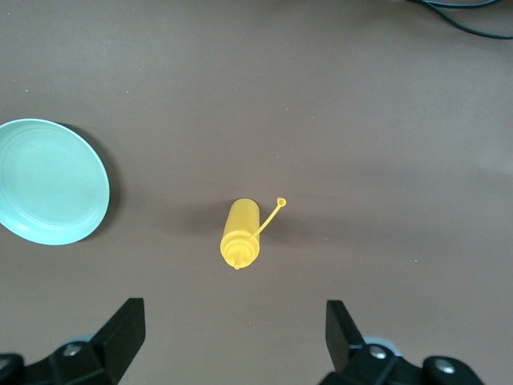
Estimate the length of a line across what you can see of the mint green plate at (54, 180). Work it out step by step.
Physical span ≈ 19.5 cm
Opposite edges: (54, 123), (54, 244)
Apparent span = 244 - 123 = 121 px
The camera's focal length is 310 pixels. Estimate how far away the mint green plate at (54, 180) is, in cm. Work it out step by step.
Depth = focal length × physical span / apparent span = 310 × 19.5 / 121 = 50.0 cm
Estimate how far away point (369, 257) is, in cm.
53.3
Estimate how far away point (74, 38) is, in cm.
43.6
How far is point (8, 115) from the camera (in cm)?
46.4
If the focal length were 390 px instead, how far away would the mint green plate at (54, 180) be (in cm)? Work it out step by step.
Depth = focal length × physical span / apparent span = 390 × 19.5 / 121 = 62.9 cm
